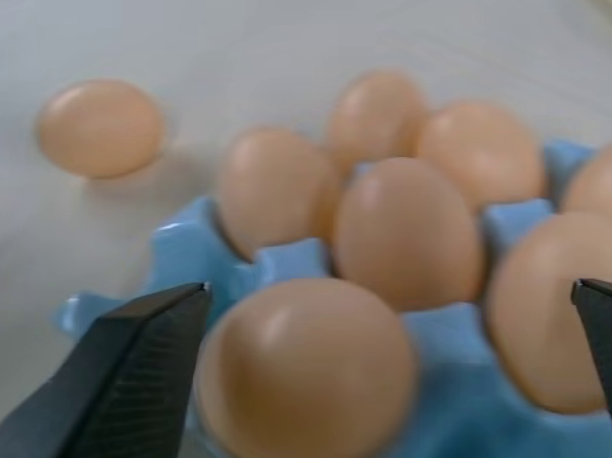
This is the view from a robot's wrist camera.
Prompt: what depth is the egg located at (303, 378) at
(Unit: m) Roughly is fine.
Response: 0.09 m

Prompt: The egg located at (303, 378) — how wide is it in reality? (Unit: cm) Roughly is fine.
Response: 4 cm

